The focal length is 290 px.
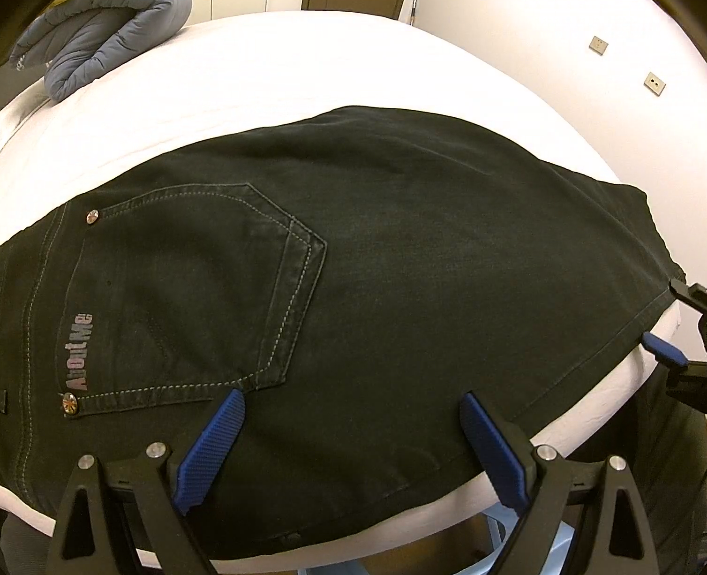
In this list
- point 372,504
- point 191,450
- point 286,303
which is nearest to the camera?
point 191,450

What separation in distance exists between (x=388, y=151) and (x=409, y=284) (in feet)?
0.33

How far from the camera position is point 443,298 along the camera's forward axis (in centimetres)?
15.7

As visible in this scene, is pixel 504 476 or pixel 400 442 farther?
pixel 400 442

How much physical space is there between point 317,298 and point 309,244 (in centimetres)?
3.3

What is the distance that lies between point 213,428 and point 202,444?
11 millimetres

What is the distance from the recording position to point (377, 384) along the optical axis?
0.437ft

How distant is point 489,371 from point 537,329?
42 mm

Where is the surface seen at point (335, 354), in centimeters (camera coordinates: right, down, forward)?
(-0.9, 3.2, 13.9)

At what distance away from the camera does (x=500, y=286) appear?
0.16m

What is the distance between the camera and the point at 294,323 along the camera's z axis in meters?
0.14

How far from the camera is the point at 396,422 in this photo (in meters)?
0.12

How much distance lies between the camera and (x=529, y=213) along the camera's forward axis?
186mm

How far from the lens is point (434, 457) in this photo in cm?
11.6

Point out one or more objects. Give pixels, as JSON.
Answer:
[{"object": "folded grey-blue quilt", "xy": [103, 33]}, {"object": "white bed", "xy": [305, 80]}]

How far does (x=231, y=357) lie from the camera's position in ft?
0.43

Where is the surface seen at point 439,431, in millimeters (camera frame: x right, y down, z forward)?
(41, 68, 122)

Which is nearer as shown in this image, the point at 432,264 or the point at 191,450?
the point at 191,450
